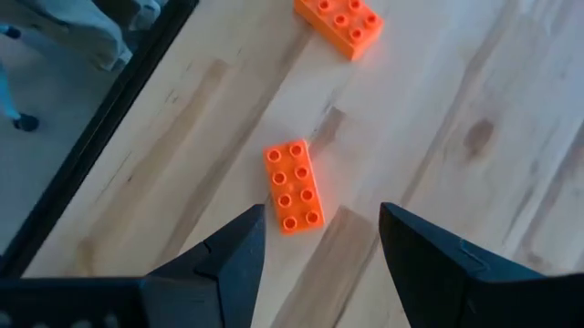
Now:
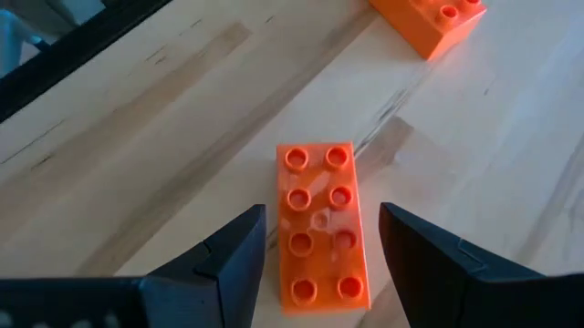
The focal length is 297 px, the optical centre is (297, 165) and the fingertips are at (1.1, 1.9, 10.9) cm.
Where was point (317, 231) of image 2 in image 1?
[292, 193]
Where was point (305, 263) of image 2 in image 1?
[288, 210]
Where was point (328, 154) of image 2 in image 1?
[291, 150]
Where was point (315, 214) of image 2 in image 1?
[289, 184]
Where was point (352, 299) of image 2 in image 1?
[314, 223]
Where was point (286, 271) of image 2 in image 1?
[279, 215]
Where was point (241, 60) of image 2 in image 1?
[227, 89]
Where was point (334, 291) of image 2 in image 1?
[305, 220]
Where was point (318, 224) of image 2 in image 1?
[291, 190]
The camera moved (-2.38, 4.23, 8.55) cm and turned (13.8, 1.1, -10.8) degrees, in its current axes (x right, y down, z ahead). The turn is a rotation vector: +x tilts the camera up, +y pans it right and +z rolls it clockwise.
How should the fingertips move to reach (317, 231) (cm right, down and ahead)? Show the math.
Same point in image 1: (292, 193)
Lens distortion: small
Corrected for the turn = (292, 193) rotated by (-13.8, -1.1, 10.8) degrees = (273, 266)
Parallax in x = 273 - 317 = -44 px
Pixels from centre = 273 - 297 = -24 px
Depth = (focal length * move right - pixels from centre * move ahead) / parallax = (297 * (-2.38) - (-24) * 8.55) / (-44) = (-706.86 - (-205.2)) / (-44) = -501.66 / (-44) = 11.4 cm
Right of the camera = (x - centre x) * depth / focal length = (317 - 297) * 11.4 / 297 = 0.8 cm
Down from the camera = (y - centre y) * depth / focal length = (231 - 165) * 11.4 / 297 = 2.5 cm
Offset = (right, down, depth) - fingertips = (0.8, 2.5, 11.4) - (1.1, 1.9, 10.9) = (-0.3, 0.6, 0.5) cm
Would the fingertips close on that exact spot? yes
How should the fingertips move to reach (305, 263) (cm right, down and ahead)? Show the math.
Same point in image 1: (288, 210)
Lens distortion: small
Corrected for the turn = (288, 210) rotated by (-13.8, -1.1, 10.8) degrees = (266, 284)
Parallax in x = 266 - 305 = -39 px
Pixels from centre = 266 - 297 = -31 px
Depth = (focal length * move right - pixels from centre * move ahead) / parallax = (297 * (-2.38) - (-31) * 8.55) / (-39) = (-706.86 - (-265.05)) / (-39) = -441.81 / (-39) = 11.3 cm
Right of the camera = (x - centre x) * depth / focal length = (305 - 297) * 11.3 / 297 = 0.3 cm
Down from the camera = (y - centre y) * depth / focal length = (263 - 165) * 11.3 / 297 = 3.7 cm
Offset = (right, down, depth) - fingertips = (0.3, 3.7, 11.3) - (1.1, 1.9, 10.9) = (-0.8, 1.8, 0.4) cm
Would the fingertips close on that exact spot? no
